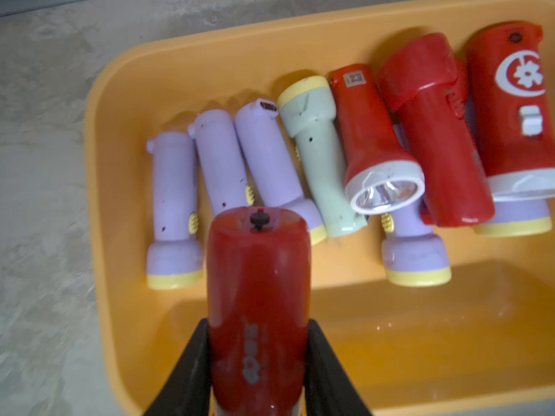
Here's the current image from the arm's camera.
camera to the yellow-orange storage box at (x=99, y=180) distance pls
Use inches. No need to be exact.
6 in

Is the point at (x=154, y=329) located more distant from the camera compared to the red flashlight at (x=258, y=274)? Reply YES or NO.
YES

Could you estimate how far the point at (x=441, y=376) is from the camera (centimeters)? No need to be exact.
17 cm

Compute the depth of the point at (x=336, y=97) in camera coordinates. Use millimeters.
193 mm

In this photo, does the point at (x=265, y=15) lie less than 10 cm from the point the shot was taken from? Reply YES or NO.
NO

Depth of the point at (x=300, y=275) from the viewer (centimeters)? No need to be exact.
7 cm

